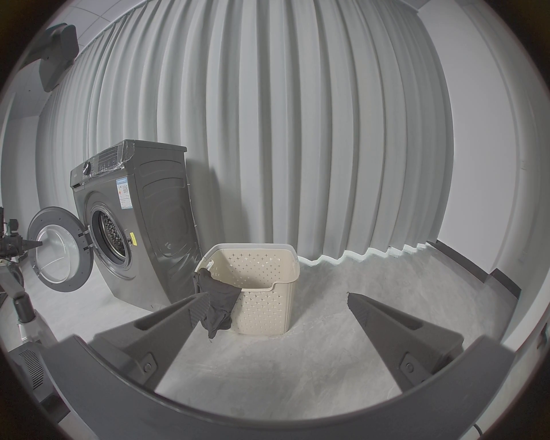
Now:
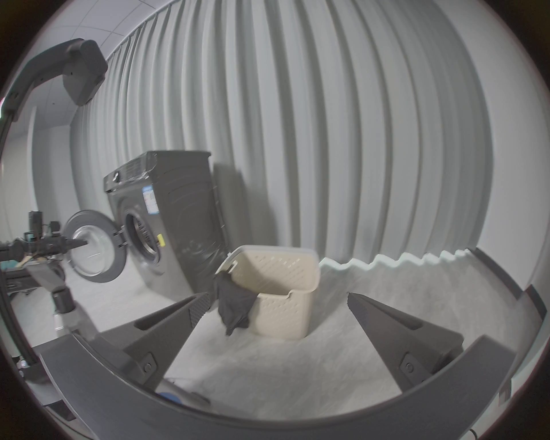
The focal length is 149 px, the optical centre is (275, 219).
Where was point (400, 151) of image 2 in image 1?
[365, 157]
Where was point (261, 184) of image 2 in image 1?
[234, 183]
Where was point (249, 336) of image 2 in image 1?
[232, 337]
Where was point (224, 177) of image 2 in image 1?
[197, 174]
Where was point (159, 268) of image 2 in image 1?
[129, 273]
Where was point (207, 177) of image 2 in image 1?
[182, 173]
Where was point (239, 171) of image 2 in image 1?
[212, 169]
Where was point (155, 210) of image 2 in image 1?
[129, 205]
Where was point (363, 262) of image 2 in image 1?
[332, 258]
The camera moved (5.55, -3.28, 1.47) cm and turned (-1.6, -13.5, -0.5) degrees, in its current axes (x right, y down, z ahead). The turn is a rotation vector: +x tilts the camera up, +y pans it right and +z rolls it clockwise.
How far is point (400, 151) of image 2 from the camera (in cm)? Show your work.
In image 1: (365, 157)
Lens distortion: too large to triangulate
Depth by eye: about 68.0 cm
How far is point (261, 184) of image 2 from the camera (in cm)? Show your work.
In image 1: (234, 183)
Lens distortion: small
With the camera's turn undone = (234, 183) rotated by (1.6, 13.5, 0.5) degrees = (270, 180)
Disparity in x = 270 - 261 = 9 px, too small to triangulate
Depth by eye: about 96.7 cm
